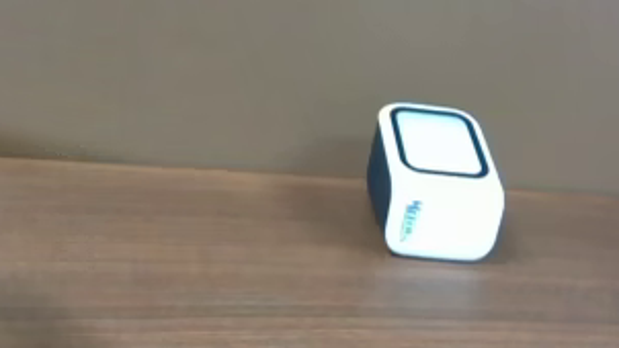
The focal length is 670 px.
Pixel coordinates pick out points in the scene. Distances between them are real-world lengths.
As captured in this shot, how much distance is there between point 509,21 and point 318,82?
0.180m

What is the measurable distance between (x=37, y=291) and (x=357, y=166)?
0.354 meters

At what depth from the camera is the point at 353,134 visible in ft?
2.171

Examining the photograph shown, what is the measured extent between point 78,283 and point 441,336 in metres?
0.246

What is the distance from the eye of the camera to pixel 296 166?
2.177 feet

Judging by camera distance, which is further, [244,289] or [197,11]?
[197,11]

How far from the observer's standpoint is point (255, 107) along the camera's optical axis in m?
0.631

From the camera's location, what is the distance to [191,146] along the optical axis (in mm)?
634

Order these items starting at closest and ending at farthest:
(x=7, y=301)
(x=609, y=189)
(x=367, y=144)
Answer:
(x=7, y=301) → (x=367, y=144) → (x=609, y=189)

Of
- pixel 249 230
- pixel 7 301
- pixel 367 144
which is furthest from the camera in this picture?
pixel 367 144

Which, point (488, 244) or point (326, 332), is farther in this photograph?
point (488, 244)

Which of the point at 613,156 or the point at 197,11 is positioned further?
the point at 613,156

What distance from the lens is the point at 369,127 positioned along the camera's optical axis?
26.04 inches

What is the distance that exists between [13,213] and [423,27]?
0.392 meters

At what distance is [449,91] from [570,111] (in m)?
0.129

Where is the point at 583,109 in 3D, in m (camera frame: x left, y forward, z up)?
(-0.265, 0.699, 0.061)

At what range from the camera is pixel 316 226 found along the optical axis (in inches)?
22.26

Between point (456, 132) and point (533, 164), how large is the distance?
6.77 inches

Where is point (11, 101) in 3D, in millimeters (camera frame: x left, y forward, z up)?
(269, 583, 66)

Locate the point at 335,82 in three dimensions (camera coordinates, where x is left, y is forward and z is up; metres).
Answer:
(-0.021, 0.637, 0.083)

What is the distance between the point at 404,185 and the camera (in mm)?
523

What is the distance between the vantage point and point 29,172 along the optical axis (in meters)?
0.577

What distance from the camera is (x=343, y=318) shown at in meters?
0.445
